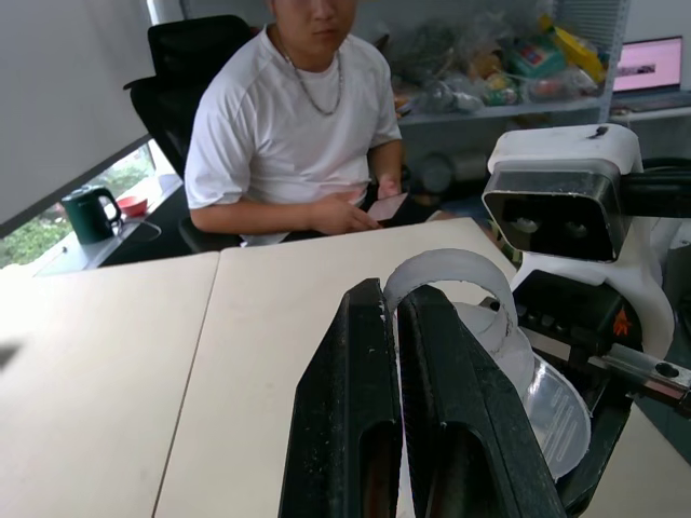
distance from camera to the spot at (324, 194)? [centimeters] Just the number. 99.0
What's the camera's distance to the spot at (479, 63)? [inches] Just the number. 58.3
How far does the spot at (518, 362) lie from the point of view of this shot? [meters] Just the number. 0.103
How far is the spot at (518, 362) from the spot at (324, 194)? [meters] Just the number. 0.909
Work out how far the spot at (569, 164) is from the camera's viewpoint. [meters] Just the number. 0.135
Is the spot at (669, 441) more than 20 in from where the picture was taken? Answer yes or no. No
